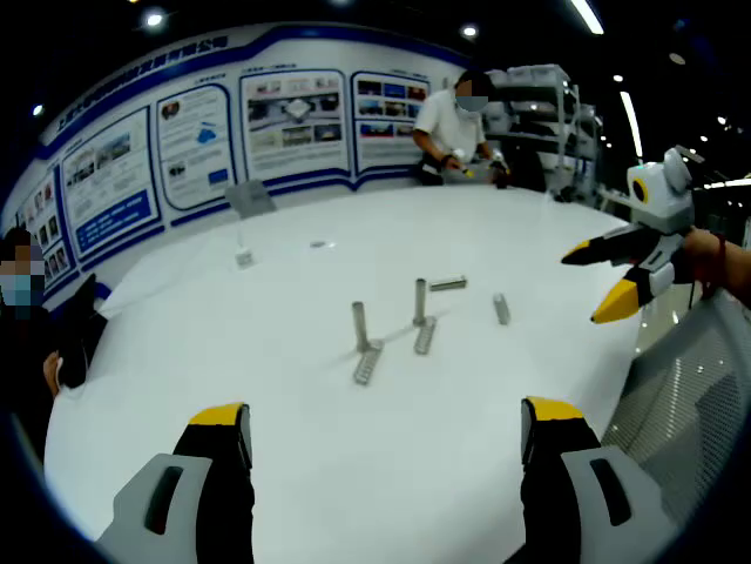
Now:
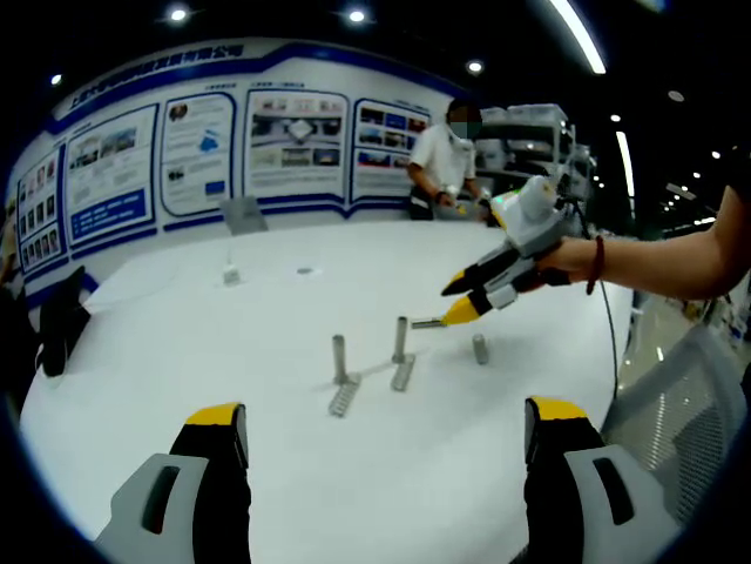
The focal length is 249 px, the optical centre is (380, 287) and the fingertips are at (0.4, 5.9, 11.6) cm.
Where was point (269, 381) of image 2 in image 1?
[289, 357]
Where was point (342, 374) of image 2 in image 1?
[363, 341]
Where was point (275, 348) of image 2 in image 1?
[293, 323]
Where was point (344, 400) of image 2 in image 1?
[367, 367]
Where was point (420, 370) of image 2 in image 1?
[442, 332]
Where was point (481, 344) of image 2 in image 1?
[502, 304]
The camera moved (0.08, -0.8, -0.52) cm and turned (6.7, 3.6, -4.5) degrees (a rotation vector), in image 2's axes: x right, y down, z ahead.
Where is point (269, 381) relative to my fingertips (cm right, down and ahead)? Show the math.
Same point in image 1: (289, 357)
Lens distortion: too large to triangulate
Estimated depth ≈ 24.4 cm
Right of the camera ≈ -12.4 cm
Down from the camera ≈ 10.4 cm
Offset = (right, down, depth) - fingertips = (-12.4, 10.4, 24.4) - (0.4, 5.9, 11.6) = (-12.8, 4.5, 12.8) cm
Would closing now pinch that exact spot? no
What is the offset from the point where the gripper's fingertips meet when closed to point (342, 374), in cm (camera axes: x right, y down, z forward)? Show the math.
Same point in image 1: (363, 341)
Lens distortion: small
Corrected for the turn = (363, 341) rotated by (-6.7, -3.6, 4.5) degrees = (341, 371)
Parallax in y = 371 - 374 = -3 px, too small to triangulate
Estimated depth ≈ 24.9 cm
Right of the camera ≈ -4.0 cm
Down from the camera ≈ 9.1 cm
Offset = (right, down, depth) - fingertips = (-4.0, 9.1, 24.9) - (0.4, 5.9, 11.6) = (-4.4, 3.2, 13.3) cm
Would closing now pinch that exact spot? no
